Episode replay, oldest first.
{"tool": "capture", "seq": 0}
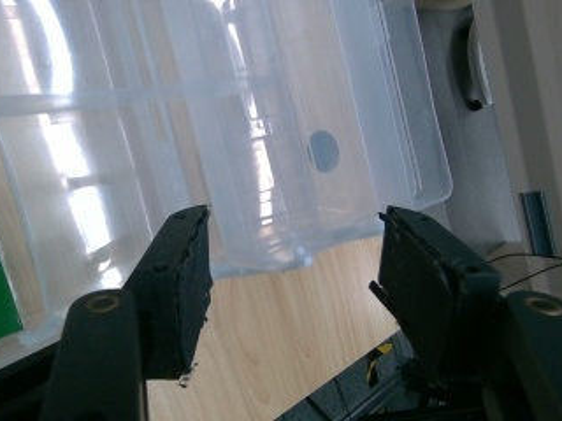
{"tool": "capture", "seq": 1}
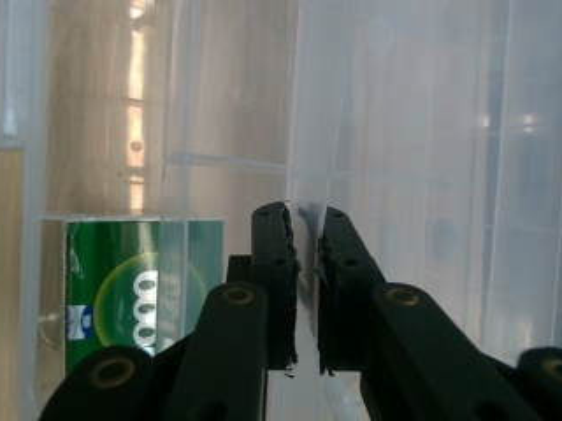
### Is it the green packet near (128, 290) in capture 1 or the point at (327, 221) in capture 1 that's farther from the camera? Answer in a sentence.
Depth comparison of the green packet near (128, 290) in capture 1 and the point at (327, 221) in capture 1: the farther is the green packet near (128, 290) in capture 1.

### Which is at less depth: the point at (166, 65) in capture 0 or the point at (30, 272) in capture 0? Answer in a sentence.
Between the point at (166, 65) in capture 0 and the point at (30, 272) in capture 0, the one closer to the camera is the point at (30, 272) in capture 0.

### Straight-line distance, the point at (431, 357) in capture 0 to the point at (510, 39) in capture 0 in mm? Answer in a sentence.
In the real scene, the point at (431, 357) in capture 0 and the point at (510, 39) in capture 0 are separated by 1363mm, point to point.

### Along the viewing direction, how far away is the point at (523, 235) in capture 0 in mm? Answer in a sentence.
The distance from the camera to the point at (523, 235) in capture 0 comes out to 1309mm.

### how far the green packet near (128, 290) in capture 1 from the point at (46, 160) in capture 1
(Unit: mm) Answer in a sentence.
The Euclidean distance from the green packet near (128, 290) in capture 1 to the point at (46, 160) in capture 1 measures 107mm.

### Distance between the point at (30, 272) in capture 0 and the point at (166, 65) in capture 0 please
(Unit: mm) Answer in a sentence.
The Euclidean distance from the point at (30, 272) in capture 0 to the point at (166, 65) in capture 0 measures 207mm.

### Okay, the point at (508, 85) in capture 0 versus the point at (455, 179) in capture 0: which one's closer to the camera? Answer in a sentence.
Measured from the camera, the closer of the point at (508, 85) in capture 0 and the point at (455, 179) in capture 0 is the point at (508, 85) in capture 0.

